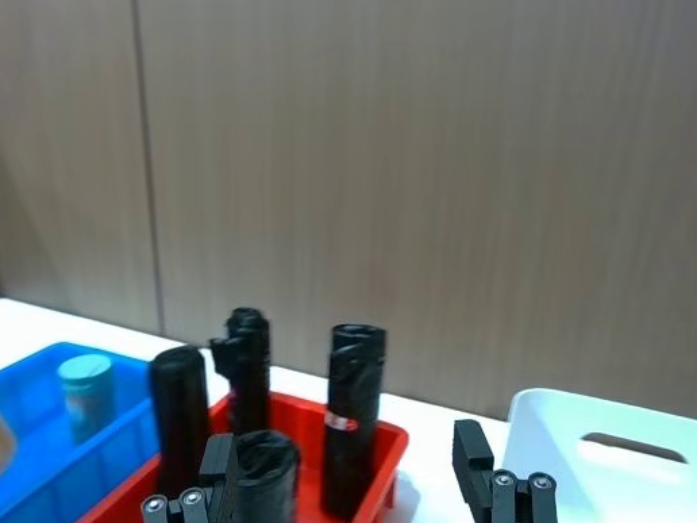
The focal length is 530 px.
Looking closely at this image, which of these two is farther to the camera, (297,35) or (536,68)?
(297,35)

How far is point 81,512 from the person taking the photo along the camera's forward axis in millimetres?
421

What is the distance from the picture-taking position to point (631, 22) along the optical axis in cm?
46.1

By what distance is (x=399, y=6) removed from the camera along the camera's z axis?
20.69 inches

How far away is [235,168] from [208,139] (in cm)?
4.9

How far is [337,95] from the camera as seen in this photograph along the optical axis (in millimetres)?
573

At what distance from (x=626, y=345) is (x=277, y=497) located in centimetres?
41.7

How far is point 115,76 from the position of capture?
661 mm

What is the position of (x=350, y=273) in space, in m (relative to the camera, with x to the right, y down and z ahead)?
(0.002, 0.015, 0.627)

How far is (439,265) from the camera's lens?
0.584 meters

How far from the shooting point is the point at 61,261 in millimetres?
790

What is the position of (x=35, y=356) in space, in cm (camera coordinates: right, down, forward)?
(-33.1, 10.0, 54.8)

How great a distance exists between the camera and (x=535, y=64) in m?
0.497

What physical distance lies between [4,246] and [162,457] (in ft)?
2.054

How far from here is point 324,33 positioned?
1.833ft

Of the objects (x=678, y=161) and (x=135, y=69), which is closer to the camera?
(x=678, y=161)

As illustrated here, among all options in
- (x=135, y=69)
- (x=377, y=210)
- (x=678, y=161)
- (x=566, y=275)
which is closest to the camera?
(x=678, y=161)

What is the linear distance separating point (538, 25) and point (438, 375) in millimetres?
378

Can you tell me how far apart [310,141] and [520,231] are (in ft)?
0.811

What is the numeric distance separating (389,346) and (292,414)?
0.179 meters

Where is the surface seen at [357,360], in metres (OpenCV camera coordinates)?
(0.007, 0.077, 0.414)

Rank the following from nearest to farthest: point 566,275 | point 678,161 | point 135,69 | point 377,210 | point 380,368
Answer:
point 380,368, point 678,161, point 566,275, point 377,210, point 135,69
